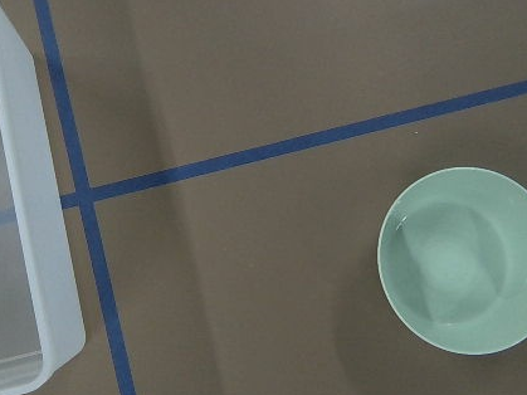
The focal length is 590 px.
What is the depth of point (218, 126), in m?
0.420
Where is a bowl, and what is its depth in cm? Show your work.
Pixel: (468, 244)
Endpoints: (469, 167), (469, 354)
Span in the image = 354 - 167 = 187 px
Physical span ≈ 12.0 cm
Distance = focal length × physical span / span in the image = 590 × 12.0 / 187 = 37.9 cm
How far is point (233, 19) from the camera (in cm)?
43.2
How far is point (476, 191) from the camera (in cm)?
40.1
